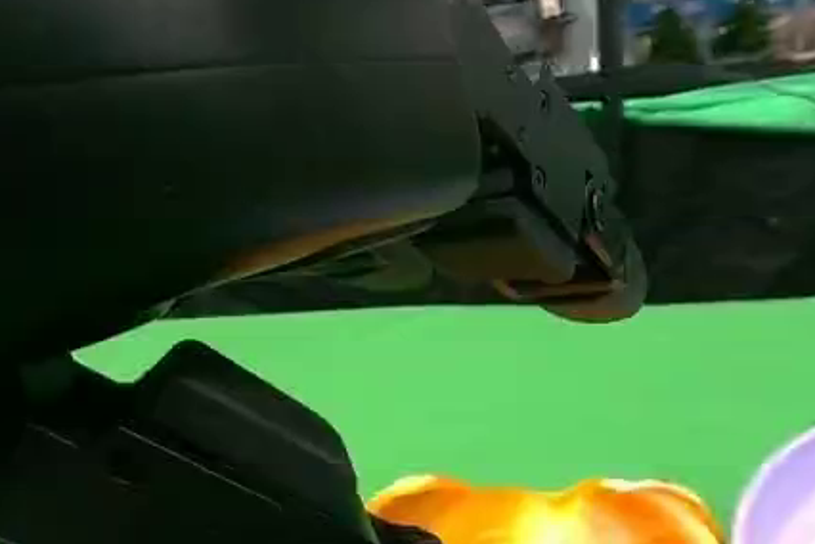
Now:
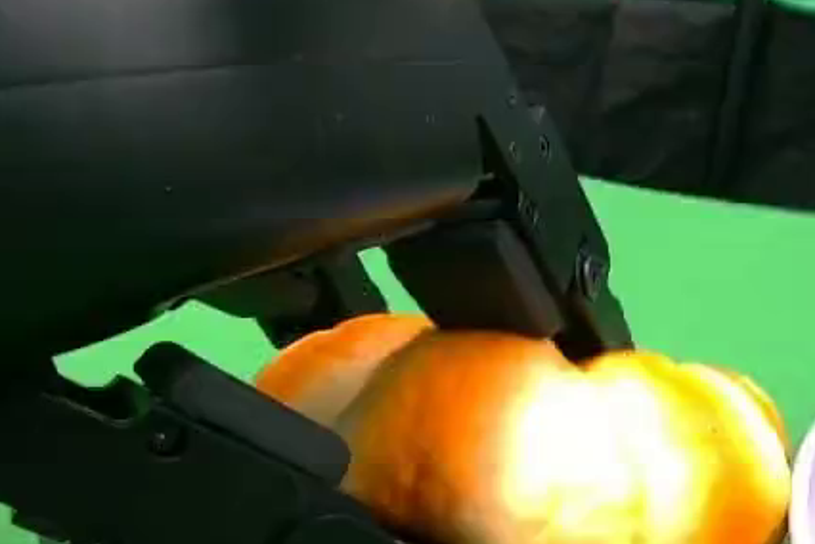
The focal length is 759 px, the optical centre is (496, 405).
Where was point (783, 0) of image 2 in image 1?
[637, 117]
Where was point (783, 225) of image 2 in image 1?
[683, 320]
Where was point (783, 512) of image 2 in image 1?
out of view
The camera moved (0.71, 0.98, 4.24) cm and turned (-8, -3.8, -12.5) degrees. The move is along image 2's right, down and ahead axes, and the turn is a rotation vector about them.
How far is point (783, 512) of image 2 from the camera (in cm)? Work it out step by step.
Same point in image 1: out of view, so can't triangulate
Depth by eye: about 13.2 cm
